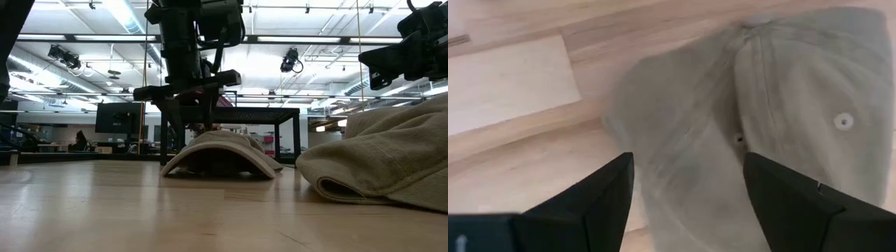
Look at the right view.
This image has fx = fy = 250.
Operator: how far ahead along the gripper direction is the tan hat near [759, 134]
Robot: 26 millimeters.
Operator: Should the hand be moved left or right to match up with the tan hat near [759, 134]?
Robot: Right.
